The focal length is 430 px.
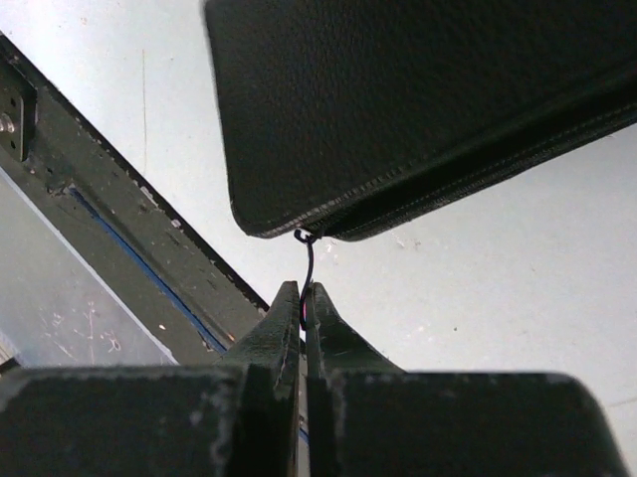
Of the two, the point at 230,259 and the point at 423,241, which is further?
the point at 230,259

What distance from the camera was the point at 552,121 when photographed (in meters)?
0.093

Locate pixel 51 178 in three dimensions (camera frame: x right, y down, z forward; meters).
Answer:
(-0.198, -0.045, 0.310)

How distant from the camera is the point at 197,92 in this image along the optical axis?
207mm

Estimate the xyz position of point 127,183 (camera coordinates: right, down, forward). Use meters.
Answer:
(-0.121, -0.035, 0.266)

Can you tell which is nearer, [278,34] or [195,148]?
[278,34]

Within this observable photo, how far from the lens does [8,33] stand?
26.7 centimetres

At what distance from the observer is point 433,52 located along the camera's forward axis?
0.100 metres

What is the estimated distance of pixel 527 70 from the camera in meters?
0.091

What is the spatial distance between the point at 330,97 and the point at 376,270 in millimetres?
99

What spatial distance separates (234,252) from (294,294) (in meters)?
0.127

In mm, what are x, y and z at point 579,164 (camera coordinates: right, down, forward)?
(82, -23, 136)

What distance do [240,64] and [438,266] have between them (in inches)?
4.32

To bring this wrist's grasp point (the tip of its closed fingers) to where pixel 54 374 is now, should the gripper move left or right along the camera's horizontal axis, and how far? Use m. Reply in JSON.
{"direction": "left", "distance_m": 0.017}

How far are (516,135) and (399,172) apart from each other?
27mm

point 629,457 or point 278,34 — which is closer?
point 278,34

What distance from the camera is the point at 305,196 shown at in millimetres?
119

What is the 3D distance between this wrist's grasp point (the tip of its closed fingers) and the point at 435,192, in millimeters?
60

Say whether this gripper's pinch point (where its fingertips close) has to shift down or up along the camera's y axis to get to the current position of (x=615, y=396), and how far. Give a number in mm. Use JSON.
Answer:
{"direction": "down", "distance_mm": 42}

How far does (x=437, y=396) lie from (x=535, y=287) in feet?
0.483

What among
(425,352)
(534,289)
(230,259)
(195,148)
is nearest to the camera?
(534,289)

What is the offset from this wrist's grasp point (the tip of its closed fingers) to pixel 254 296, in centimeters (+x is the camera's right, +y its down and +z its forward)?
(-3.3, 1.7, 10.2)

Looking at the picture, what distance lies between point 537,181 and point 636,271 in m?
0.043

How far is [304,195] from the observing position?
0.119 m

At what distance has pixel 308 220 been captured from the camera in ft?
0.398

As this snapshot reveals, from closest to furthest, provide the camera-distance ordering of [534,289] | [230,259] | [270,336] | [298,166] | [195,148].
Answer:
[270,336] < [298,166] < [534,289] < [195,148] < [230,259]

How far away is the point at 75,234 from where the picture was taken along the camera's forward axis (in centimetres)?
32.8
